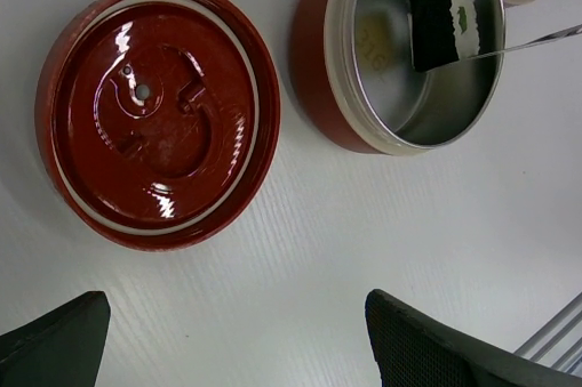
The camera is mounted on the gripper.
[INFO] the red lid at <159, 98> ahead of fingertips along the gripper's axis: 10 cm
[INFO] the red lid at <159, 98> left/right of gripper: left
